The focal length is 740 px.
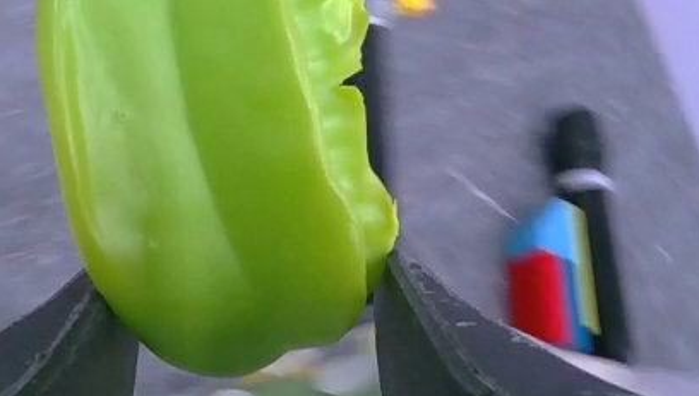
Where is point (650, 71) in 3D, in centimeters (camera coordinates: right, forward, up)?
(31.8, 82.2, 13.7)

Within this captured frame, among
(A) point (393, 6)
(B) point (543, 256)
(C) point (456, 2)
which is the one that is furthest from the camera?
(C) point (456, 2)

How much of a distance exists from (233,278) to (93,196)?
0.079ft

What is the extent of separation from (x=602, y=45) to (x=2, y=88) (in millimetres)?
609

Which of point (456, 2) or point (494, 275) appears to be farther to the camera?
point (456, 2)

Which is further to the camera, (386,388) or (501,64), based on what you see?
(501,64)

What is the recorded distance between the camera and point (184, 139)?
10.1cm

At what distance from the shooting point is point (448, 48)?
0.614m

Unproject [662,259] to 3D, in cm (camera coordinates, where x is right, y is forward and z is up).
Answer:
(27.7, 69.9, -5.4)

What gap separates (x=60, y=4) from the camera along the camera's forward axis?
0.312ft

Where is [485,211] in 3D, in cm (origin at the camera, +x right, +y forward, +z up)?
(10.0, 57.0, -1.0)

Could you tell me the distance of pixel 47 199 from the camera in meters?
0.361

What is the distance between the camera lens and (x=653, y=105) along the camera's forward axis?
31.39 inches

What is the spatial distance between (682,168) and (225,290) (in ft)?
2.500

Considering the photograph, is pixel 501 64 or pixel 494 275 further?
pixel 501 64

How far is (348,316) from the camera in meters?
0.123

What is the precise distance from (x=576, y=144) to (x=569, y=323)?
0.521 ft

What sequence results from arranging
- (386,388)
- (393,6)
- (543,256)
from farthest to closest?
1. (393,6)
2. (543,256)
3. (386,388)

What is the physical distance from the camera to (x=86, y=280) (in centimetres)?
11.3

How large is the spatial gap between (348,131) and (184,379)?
294mm

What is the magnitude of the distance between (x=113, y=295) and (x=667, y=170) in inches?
29.28

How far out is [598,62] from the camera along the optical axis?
0.759 m

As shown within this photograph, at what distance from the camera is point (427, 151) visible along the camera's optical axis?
1.817ft
